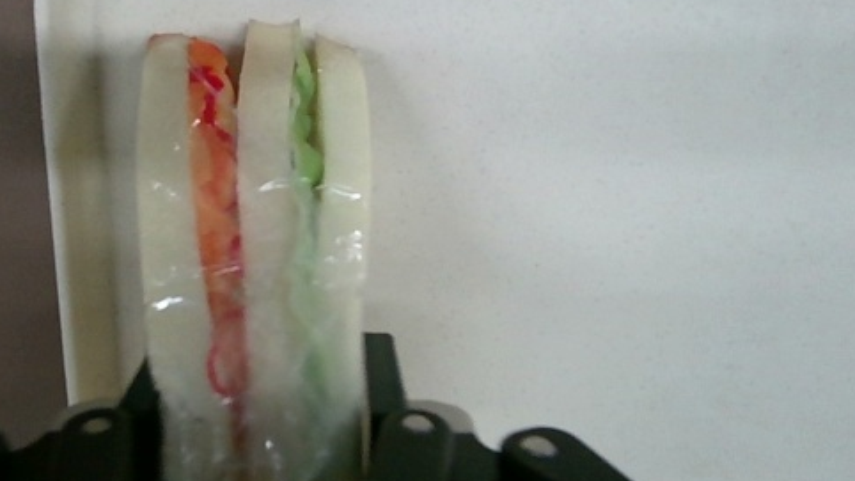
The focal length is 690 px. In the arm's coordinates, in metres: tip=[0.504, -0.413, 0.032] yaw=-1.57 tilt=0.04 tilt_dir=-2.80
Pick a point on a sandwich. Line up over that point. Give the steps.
Sandwich: pixel (261, 244)
Where the gripper would land: (278, 366)
Error right in the picture: about 0.000 m
Error up in the picture: about 0.041 m
Picture right, in the arm's axes = (cos(yaw), sin(yaw)) = (cos(-1.57), sin(-1.57)) = (0.001, -1.000)
Picture up, in the arm's axes = (-sin(yaw), cos(yaw)) = (1.000, 0.001)
Move = error right * picture right + error up * picture up = 0.000 * (0.001, -1.000) + 0.041 * (1.000, 0.001) = (0.041, 0.000) m
New position = tip + move = (0.504, -0.413) + (0.041, 0.000) = (0.545, -0.413) m
Distance to move = sqrt(0.041^2 + 0.000^2) = 0.041 m
Lined up already (within 0.02 m)? 0.041 >= 0.02, so no
